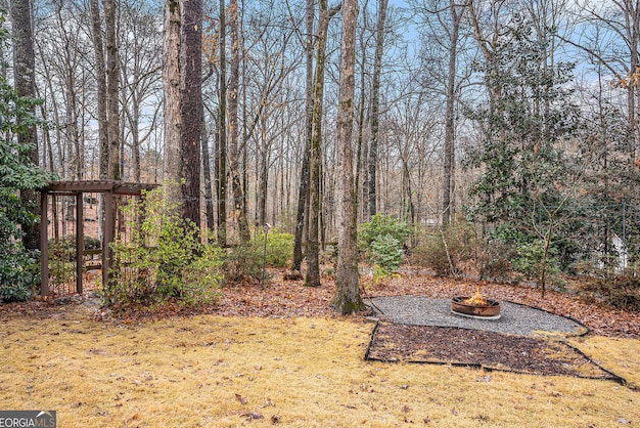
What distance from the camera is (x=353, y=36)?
6331mm

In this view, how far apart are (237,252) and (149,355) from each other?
4.38 meters

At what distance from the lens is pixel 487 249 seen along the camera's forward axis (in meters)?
10.3

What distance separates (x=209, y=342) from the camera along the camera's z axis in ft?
15.9

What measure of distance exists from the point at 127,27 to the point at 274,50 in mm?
6346

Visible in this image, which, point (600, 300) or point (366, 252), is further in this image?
point (366, 252)

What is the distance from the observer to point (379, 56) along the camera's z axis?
45.4 feet

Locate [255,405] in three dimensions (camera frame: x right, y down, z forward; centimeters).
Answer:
(-56, 165, 320)

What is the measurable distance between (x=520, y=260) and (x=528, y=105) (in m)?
4.56

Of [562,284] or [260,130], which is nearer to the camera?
[562,284]

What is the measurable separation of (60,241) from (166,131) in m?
4.22

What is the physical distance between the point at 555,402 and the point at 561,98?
33.6 feet

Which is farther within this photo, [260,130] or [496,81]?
[260,130]

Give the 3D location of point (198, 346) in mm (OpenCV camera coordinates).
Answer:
(-1526, 1666, 4689)

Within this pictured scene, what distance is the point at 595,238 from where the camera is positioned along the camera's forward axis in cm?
984

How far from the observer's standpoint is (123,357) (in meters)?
4.15

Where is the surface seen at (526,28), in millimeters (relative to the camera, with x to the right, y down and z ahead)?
(6037, -5440, 10964)

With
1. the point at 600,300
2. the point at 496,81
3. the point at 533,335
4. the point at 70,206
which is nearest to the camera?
the point at 533,335

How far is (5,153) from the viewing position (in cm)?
588

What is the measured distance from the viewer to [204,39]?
29.0 ft

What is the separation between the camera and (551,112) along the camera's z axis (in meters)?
10.9

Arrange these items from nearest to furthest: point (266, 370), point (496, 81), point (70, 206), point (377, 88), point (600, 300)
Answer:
1. point (266, 370)
2. point (600, 300)
3. point (496, 81)
4. point (377, 88)
5. point (70, 206)

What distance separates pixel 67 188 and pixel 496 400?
6.78 meters
